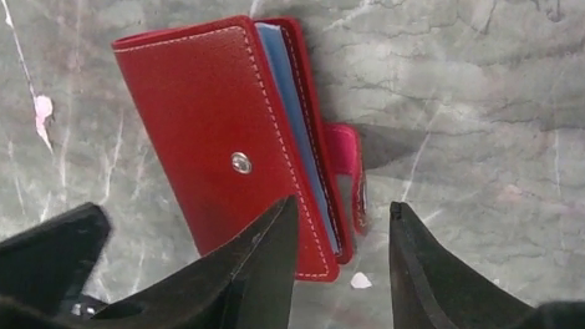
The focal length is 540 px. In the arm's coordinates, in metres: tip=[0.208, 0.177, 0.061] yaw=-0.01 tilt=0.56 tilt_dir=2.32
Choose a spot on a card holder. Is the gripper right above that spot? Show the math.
Card holder: at (218, 75)
Spot straight below the gripper: (405, 132)
Offset right in the image ≈ -0.058 m
Offset up in the image ≈ 0.022 m
Image right, in the arm's axes = (cos(yaw), sin(yaw)) = (cos(-0.01), sin(-0.01)) = (1.000, -0.010)
Image up, in the arm's axes = (-sin(yaw), cos(yaw)) = (0.010, 1.000)
Move = offset right · image right + offset up · image up = -0.058 · (1.000, -0.010) + 0.022 · (0.010, 1.000) = (-0.058, 0.023) m
Goal = tip + move = (0.208, 0.177) + (-0.058, 0.023) = (0.150, 0.200) m
Length of the move = √((-0.058)² + 0.023²) = 0.062 m
Lined up (within 0.02 m)? 0.062 ≥ 0.02, so no
